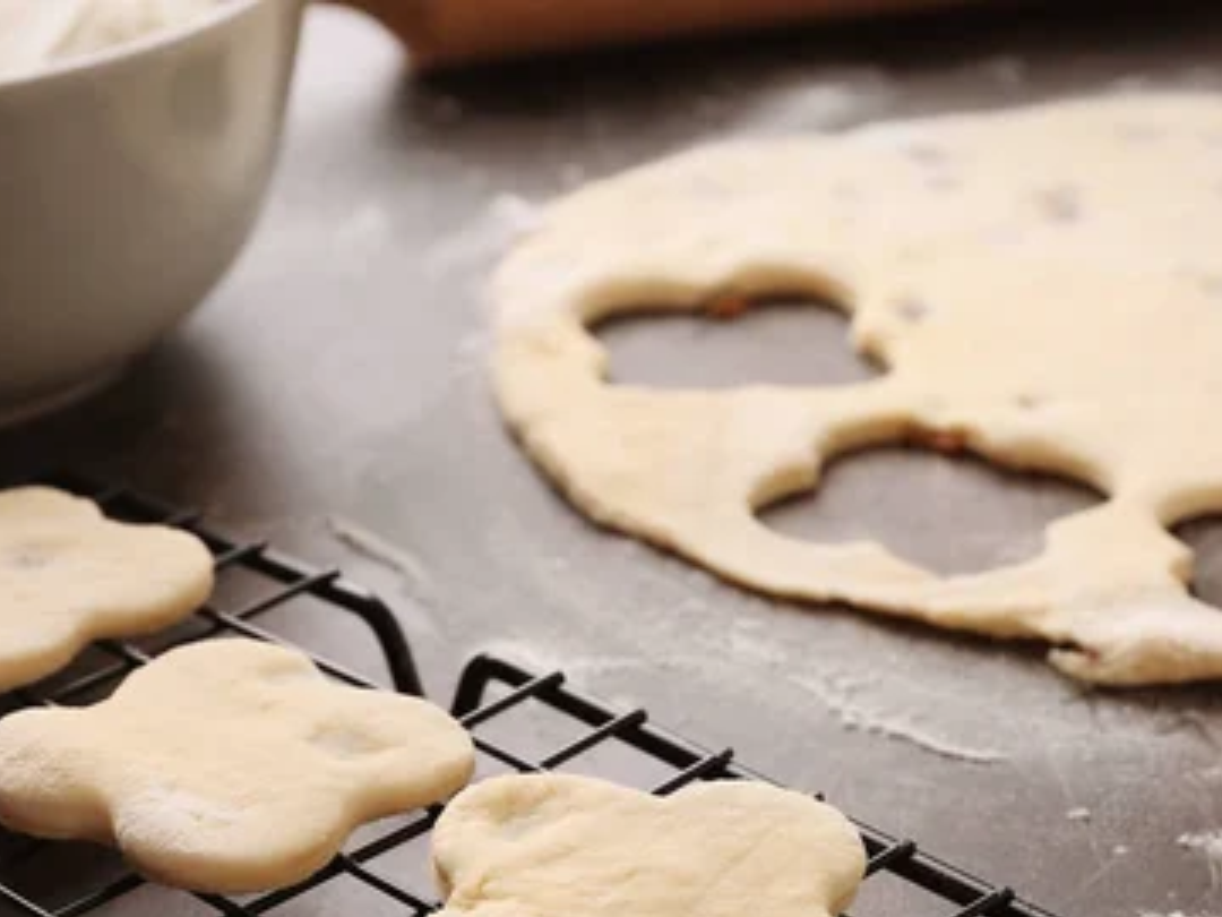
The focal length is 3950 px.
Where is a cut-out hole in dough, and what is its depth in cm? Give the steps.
Pixel: (931, 507)
Opposite edges: (768, 507), (1094, 504)
Size in the image = sqrt((1094 - 768)**2 + (507 - 504)**2) = 326 px
True size ~ 6.1 cm
Distance = focal length * true size / size in the image = 3950 * 6.1 / 326 = 73.9 cm
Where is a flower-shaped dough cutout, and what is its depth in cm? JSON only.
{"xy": [222, 765], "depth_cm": 57.7}
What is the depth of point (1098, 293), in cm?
80.6
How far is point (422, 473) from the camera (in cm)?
76.0
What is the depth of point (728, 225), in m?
0.847
